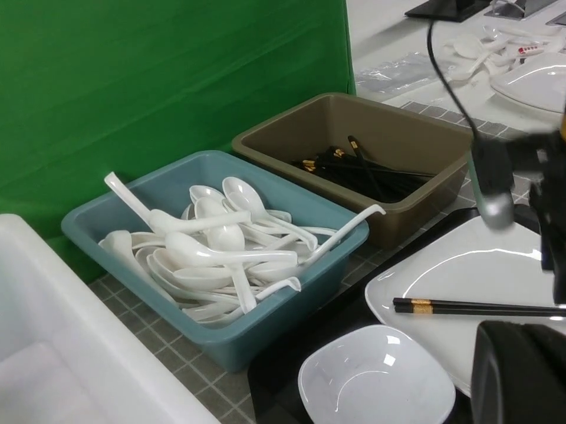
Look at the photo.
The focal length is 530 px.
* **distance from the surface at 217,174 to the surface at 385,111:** 27.5 centimetres
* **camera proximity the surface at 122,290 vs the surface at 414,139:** The surface at 122,290
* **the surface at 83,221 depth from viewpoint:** 64.5 centimetres
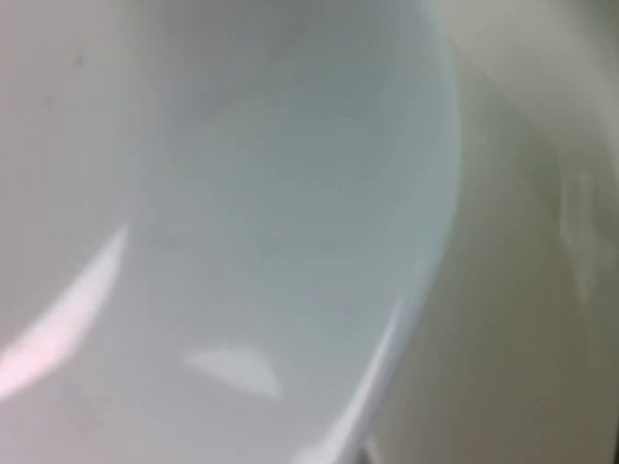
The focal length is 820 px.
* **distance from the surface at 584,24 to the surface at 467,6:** 8.0 centimetres
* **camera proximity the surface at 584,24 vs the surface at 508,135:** The surface at 508,135
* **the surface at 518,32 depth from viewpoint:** 27.5 centimetres
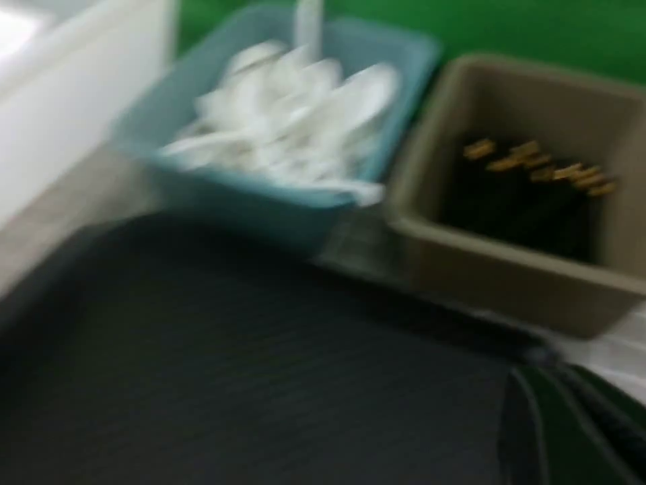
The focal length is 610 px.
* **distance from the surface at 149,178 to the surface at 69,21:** 17.3 centimetres
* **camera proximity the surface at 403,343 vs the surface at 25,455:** The surface at 25,455
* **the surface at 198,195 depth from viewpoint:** 48.6 centimetres
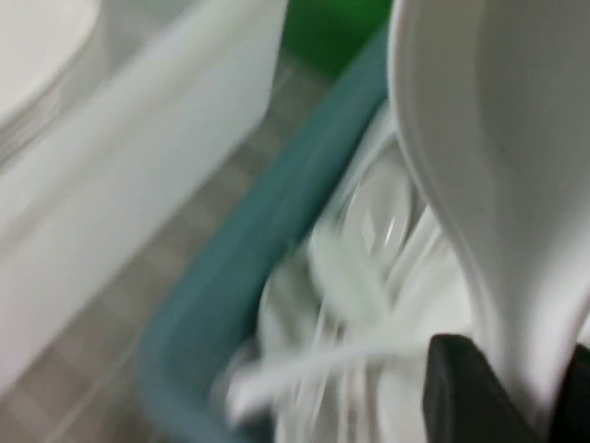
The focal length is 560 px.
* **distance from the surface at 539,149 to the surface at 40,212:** 22.8 centimetres
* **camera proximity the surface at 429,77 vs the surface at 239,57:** The surface at 429,77
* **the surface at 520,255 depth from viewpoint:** 12.1 centimetres
